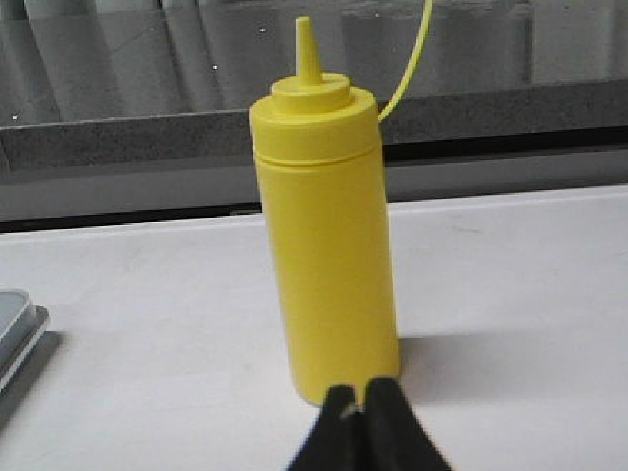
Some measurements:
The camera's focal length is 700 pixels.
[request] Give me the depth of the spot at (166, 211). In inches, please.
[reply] 26.4 in.
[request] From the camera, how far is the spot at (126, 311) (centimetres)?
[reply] 51.9 cm.
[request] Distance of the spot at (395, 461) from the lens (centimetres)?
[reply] 8.6 cm.
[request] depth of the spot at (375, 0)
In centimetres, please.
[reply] 104.9 cm.
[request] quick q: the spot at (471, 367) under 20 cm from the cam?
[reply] No.
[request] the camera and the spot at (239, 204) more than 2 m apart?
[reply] No.
